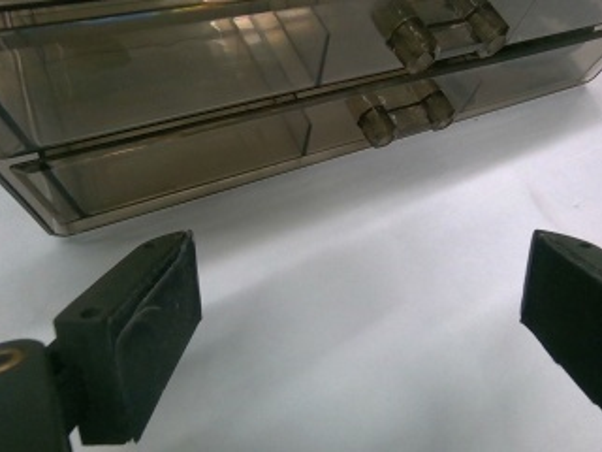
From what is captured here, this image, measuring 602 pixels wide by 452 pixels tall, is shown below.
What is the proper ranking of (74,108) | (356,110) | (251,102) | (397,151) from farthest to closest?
(397,151) > (356,110) > (251,102) > (74,108)

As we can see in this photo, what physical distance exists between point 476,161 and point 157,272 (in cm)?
13.4

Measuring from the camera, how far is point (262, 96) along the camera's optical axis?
11.1 cm

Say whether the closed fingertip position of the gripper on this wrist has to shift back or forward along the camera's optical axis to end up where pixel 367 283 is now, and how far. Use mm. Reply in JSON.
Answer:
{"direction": "forward", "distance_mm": 21}

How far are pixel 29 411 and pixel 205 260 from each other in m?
0.079

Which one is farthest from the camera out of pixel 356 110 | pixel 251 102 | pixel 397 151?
pixel 397 151

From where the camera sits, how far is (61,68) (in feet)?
0.267

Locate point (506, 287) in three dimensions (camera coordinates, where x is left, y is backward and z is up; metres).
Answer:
(-0.072, -0.139, -0.021)

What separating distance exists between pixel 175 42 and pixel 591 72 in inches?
7.47

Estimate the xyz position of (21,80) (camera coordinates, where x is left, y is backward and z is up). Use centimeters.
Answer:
(5.3, -8.0, 2.8)

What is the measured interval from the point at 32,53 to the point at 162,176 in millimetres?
49

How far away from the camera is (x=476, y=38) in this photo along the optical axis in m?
0.111

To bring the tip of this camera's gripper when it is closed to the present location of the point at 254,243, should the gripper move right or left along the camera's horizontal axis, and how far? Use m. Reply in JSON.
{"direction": "left", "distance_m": 0.031}

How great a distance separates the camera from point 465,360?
0.126 m

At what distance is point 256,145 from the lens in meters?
0.128

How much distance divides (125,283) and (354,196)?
0.301 ft

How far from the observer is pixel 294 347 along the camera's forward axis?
0.397 ft

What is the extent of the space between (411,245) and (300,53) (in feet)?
0.243

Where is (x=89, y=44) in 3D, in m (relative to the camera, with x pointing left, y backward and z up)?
(0.041, -0.080, 0.035)

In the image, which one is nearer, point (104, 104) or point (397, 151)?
point (104, 104)

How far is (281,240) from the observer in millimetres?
135

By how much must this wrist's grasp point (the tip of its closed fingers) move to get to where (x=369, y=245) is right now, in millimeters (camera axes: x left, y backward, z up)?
(-8, -27, 0)

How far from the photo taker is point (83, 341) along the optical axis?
6.2 cm

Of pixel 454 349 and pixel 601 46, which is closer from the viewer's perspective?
pixel 454 349

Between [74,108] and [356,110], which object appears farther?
[356,110]

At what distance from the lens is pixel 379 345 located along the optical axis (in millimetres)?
124

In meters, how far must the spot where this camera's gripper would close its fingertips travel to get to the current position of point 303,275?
0.026
